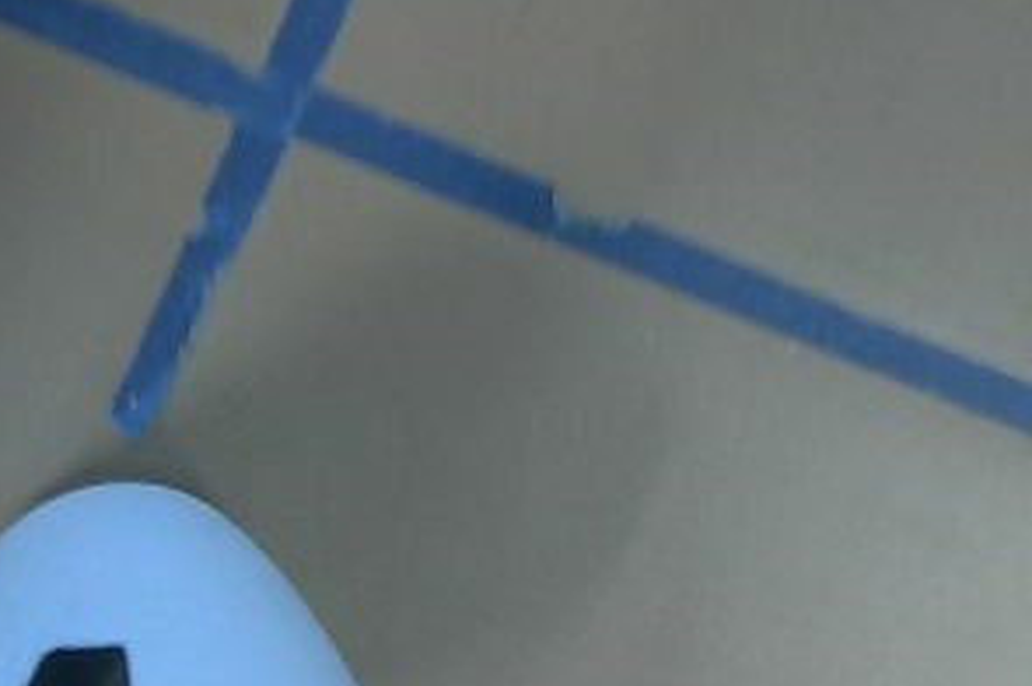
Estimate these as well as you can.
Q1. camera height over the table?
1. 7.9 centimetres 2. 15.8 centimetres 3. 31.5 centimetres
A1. 3.

